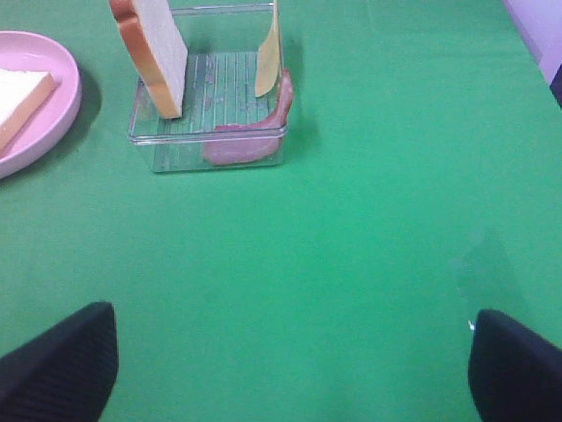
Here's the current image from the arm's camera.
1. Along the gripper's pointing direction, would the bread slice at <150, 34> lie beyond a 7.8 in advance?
Yes.
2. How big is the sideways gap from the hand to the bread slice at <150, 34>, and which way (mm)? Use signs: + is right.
-118
